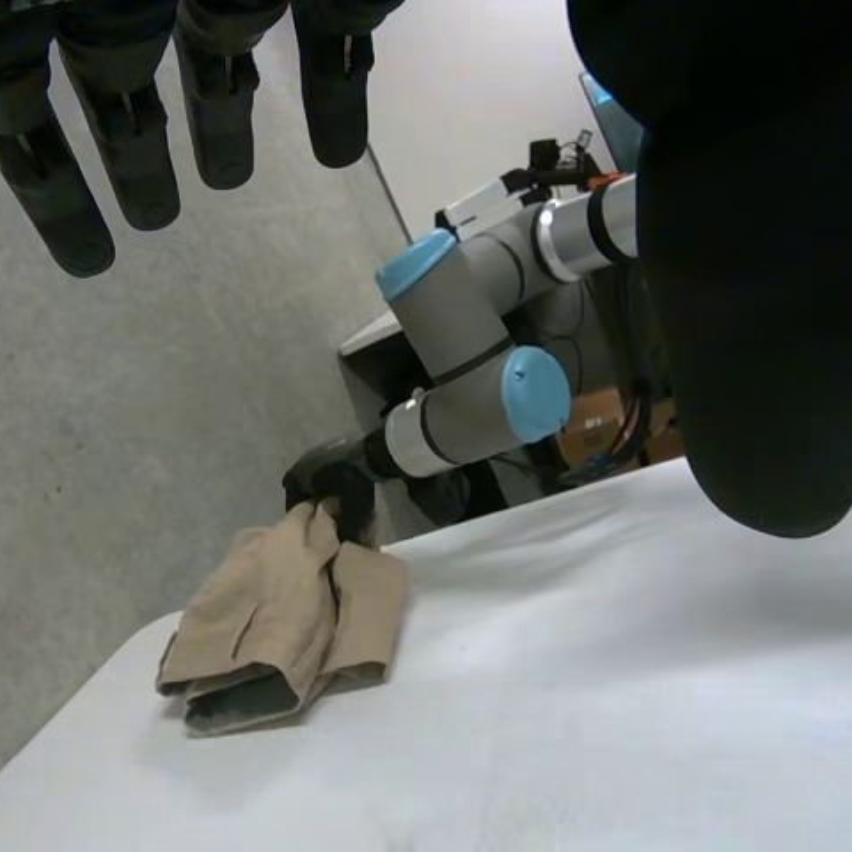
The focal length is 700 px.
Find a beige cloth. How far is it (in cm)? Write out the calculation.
Position in the image: (299, 607)
Opposite edges: (222, 732), (352, 546)
Apparent span = √((352 − 222)² + (732 − 546)²) = 227 px
Physical span ≈ 18.2 cm
Distance from the camera = focal length × physical span ÷ apparent span = 700 × 18.2 ÷ 227 = 56.1 cm
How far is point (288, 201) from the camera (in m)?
1.826
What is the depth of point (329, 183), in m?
2.155
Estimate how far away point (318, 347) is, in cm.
169.8
